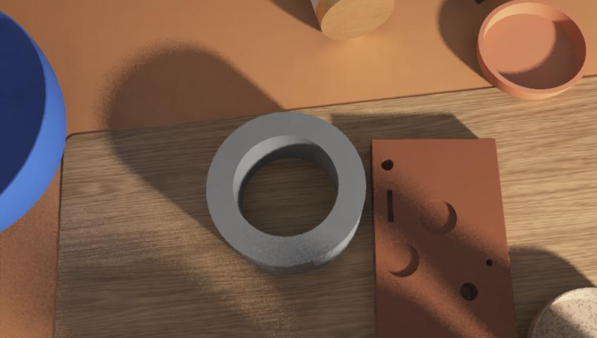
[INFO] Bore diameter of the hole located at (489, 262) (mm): 5
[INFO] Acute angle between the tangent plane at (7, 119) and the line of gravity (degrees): 90
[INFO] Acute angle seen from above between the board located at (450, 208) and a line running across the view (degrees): 89
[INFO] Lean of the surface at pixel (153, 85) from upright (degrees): 90
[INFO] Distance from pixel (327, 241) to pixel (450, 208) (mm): 104
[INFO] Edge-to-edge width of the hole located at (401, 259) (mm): 26
